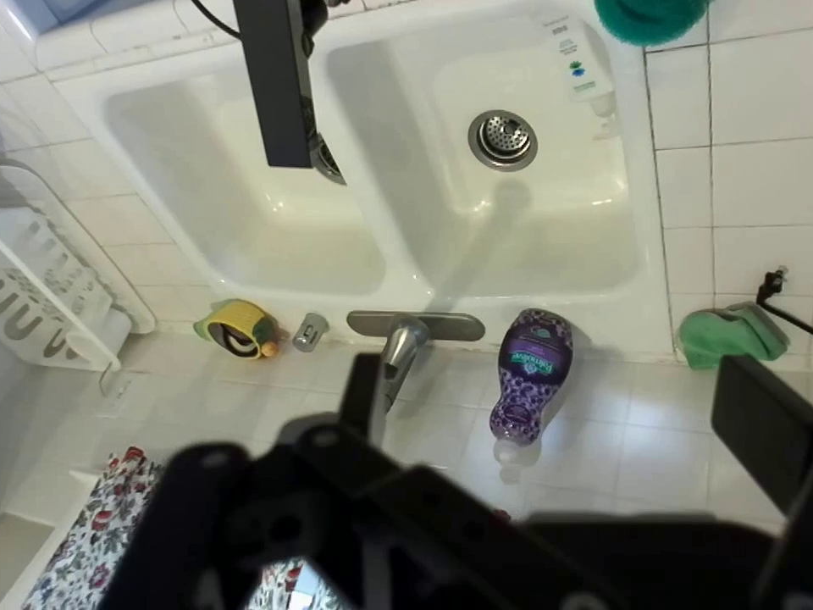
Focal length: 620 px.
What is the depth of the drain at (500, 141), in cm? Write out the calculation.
Actual size ≈ 11.1 cm
Endpoints: (468, 141), (536, 141)
Apparent size = 536 − 468 = 68 px
Depth = focal length × actual size ÷ apparent size = 620 × 11.1 ÷ 68 = 101.2 cm
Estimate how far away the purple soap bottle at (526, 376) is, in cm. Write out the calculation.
Actual size ≈ 9.2 cm
Endpoints: (498, 367), (561, 387)
Apparent size = √((561 − 498)² + (387 − 367)²) = 66 px
Depth = focal length × actual size ÷ apparent size = 620 × 9.2 ÷ 66 = 86.4 cm
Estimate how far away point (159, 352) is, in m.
1.375
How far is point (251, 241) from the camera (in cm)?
123.5
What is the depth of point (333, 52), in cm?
79.3
